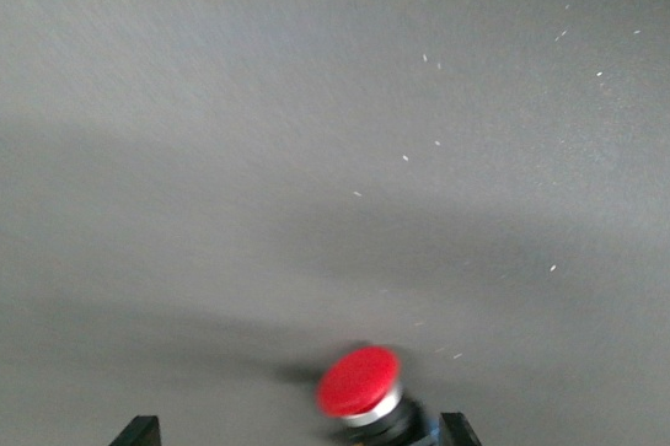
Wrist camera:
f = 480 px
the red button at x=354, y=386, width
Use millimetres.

39mm.

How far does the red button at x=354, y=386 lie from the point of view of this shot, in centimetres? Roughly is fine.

21cm.

